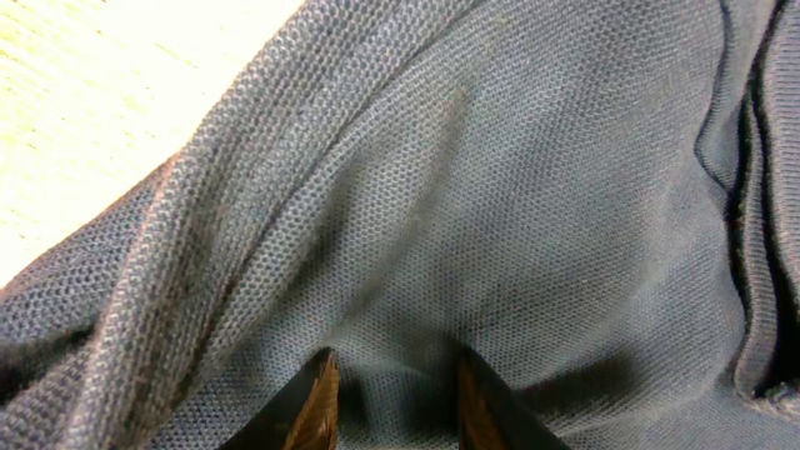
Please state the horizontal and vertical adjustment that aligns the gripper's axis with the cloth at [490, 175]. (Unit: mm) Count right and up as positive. 21, 43
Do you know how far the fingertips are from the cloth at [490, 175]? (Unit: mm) 50
